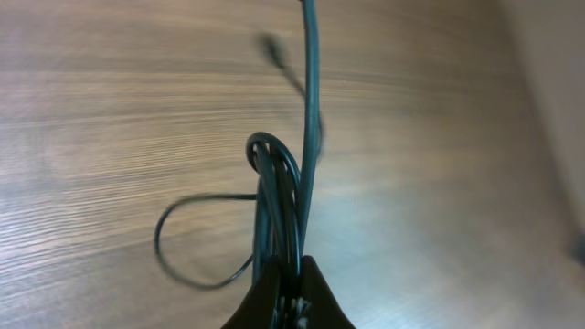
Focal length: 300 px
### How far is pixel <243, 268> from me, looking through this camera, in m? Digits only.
0.278

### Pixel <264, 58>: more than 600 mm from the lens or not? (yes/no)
No

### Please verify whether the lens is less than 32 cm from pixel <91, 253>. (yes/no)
Yes

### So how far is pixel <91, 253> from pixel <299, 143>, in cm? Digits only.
21.8

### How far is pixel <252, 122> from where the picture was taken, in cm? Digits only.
31.5

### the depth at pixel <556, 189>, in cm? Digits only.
62.9

